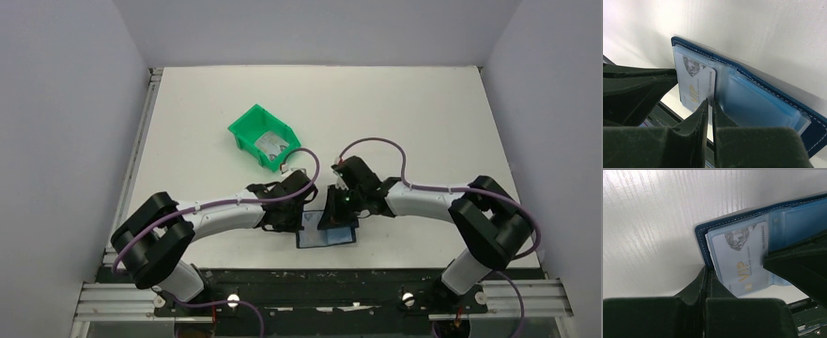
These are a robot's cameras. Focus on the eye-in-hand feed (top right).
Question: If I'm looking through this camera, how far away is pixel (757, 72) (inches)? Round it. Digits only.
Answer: 4

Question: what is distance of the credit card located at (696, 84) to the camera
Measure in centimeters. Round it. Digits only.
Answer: 15

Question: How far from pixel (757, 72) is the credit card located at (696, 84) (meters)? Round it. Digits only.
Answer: 0.07

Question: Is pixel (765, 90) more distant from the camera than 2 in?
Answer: yes

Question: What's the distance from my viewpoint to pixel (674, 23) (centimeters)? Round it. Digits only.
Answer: 14

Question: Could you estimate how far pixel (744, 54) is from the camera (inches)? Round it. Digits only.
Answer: 4

